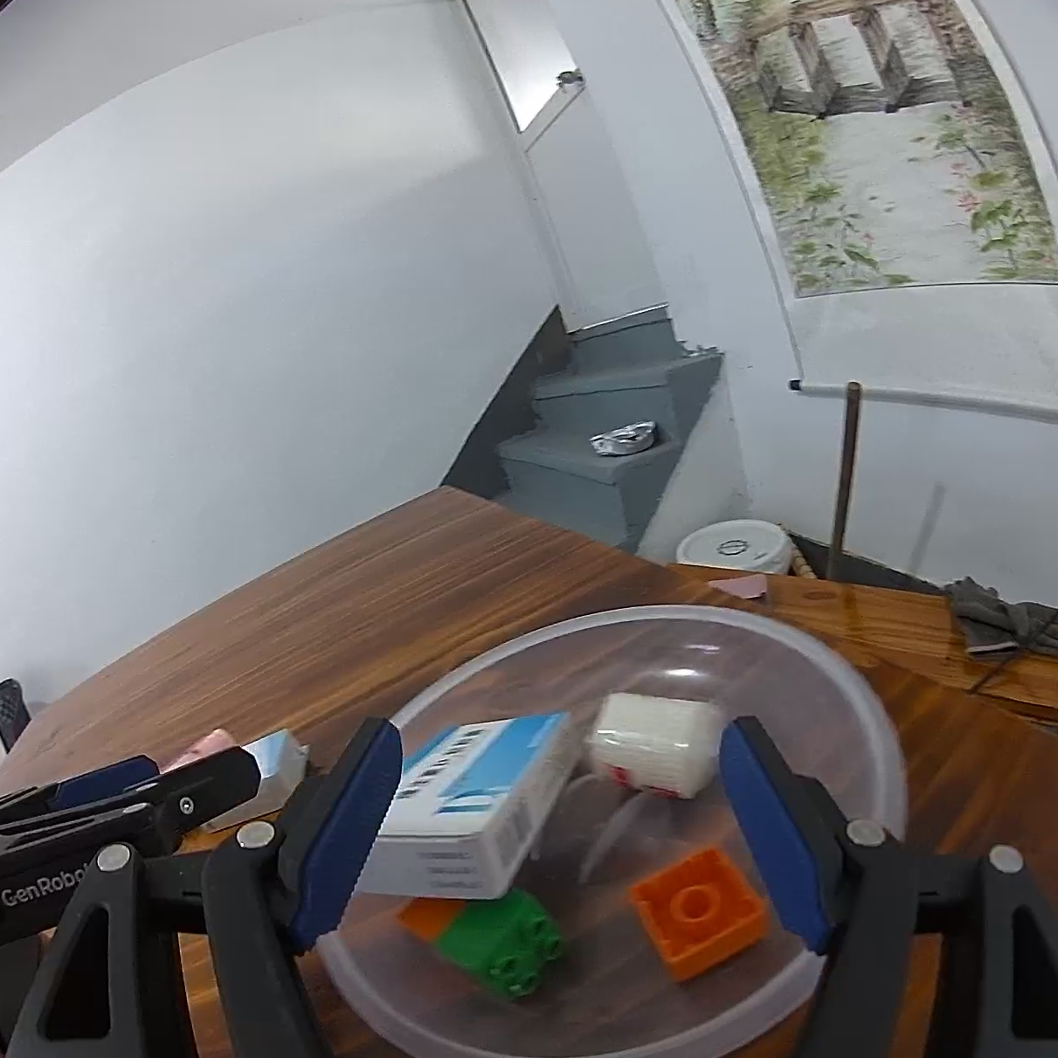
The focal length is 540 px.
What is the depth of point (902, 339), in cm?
81.5
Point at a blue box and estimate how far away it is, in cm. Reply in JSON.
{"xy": [481, 791], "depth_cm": 16.8}
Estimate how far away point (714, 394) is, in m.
1.373
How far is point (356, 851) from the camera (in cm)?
8.0
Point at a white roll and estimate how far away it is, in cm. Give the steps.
Position in the image: (652, 743)
Edge pixels: (646, 792), (664, 698)
Span in the image = sqrt((664 - 646)^2 + (792 - 698)^2) = 96 px
Actual span ≈ 3.6 cm
Distance from the camera = focal length * actual span / span in the image = 540 * 3.6 / 96 = 20.2 cm
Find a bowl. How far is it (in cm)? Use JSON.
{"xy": [851, 683], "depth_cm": 17.9}
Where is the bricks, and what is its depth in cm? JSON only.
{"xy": [503, 940], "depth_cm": 13.4}
